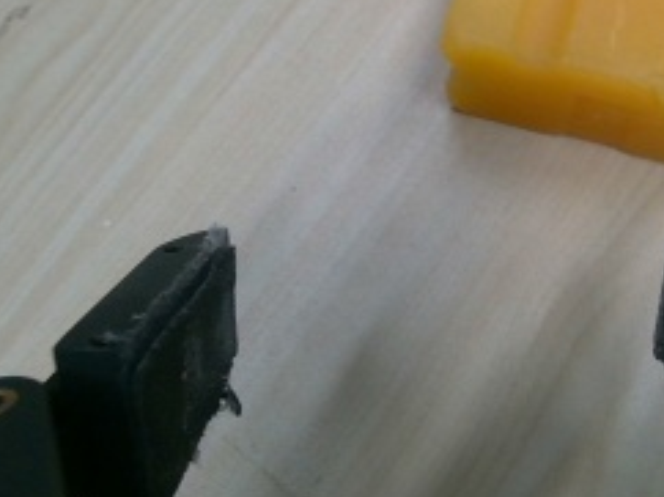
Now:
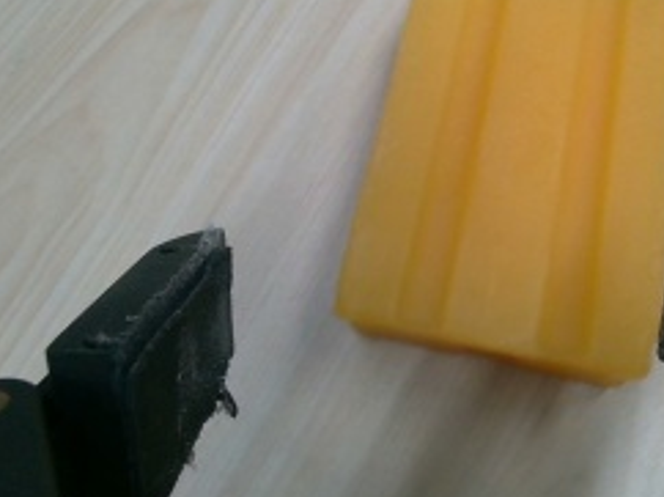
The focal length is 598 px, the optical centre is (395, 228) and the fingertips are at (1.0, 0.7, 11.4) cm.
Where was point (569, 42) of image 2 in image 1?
out of view
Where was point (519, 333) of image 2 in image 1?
[650, 65]
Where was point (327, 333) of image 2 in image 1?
[418, 108]
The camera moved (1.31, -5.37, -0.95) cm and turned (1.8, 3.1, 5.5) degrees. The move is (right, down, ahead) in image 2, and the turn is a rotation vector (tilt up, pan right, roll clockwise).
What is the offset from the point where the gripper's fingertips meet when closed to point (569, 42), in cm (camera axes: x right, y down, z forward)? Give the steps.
Match in image 1: out of view, so can't triangulate
Depth by eye: about 14.9 cm
Right of the camera = (x - centre x) * depth / focal length = (569 - 395) * 14.9 / 598 = 4.3 cm
Down from the camera = (y - centre y) * depth / focal length = (42 - 228) * 14.9 / 598 = -4.6 cm
Offset = (right, down, depth) - fingertips = (4.3, -4.6, 14.9) - (1.0, 0.7, 11.4) = (3.3, -5.3, 3.5) cm
Between the fingers? no
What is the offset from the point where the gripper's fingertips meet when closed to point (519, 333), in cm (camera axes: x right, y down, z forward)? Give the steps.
Match in image 1: (650, 65)
Lens distortion: small
Corrected for the turn = (650, 65) rotated by (-1.8, -3.1, -5.5) degrees = (595, 67)
Shift in y = 67 - 333 = -266 px
Pixels from centre = 67 - 228 = -161 px
Depth = (focal length * move down - pixels from centre * move ahead) / shift = (598 * (-5.37) - (-161) * (-0.95)) / (-266) = (-3211.26 - 152.95) / (-266) = -3364.21 / (-266) = 12.6 cm
Right of the camera = (x - centre x) * depth / focal length = (519 - 395) * 12.6 / 598 = 2.6 cm
Down from the camera = (y - centre y) * depth / focal length = (333 - 228) * 12.6 / 598 = 2.2 cm
Offset = (right, down, depth) - fingertips = (2.6, 2.2, 12.6) - (1.0, 0.7, 11.4) = (1.6, 1.5, 1.2) cm
Between the fingers? maybe
